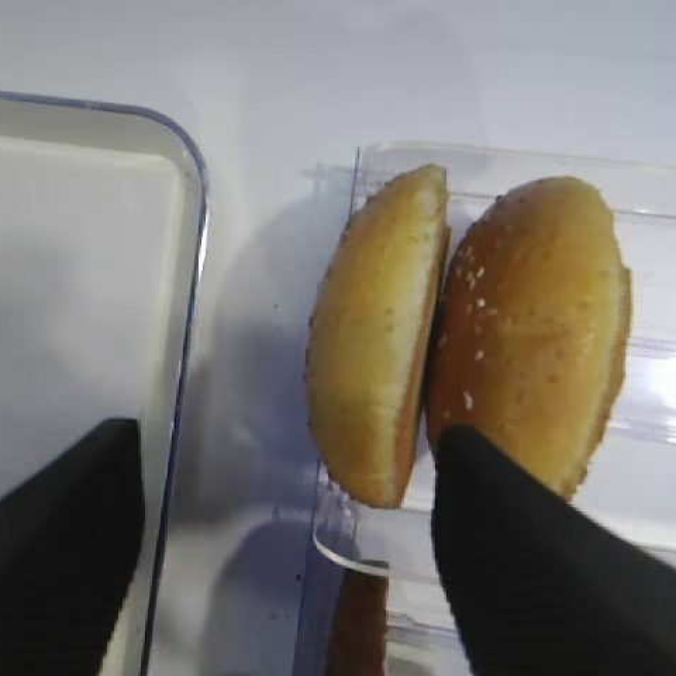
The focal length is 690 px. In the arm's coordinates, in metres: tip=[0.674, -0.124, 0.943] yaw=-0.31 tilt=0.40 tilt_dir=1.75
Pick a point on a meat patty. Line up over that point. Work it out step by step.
Meat patty: pixel (361, 621)
Spot straight below the gripper: (328, 417)
Offset right in the picture ≈ 0.007 m
Offset up in the picture ≈ -0.057 m
Picture right, in the arm's axes = (cos(yaw), sin(yaw)) = (cos(-0.31), sin(-0.31)) = (0.952, -0.305)
Picture up, in the arm's axes = (-sin(yaw), cos(yaw)) = (0.305, 0.952)
Move = offset right × picture right + offset up × picture up = 0.007 × (0.952, -0.305) + (-0.057) × (0.305, 0.952) = (-0.011, -0.056) m
New position = tip + move = (0.674, -0.124) + (-0.011, -0.056) = (0.663, -0.180) m
Distance to move = √((-0.011)² + (-0.056)²) = 0.057 m
Lined up to begin with (within 0.02 m)? 0.057 ≥ 0.02, so no
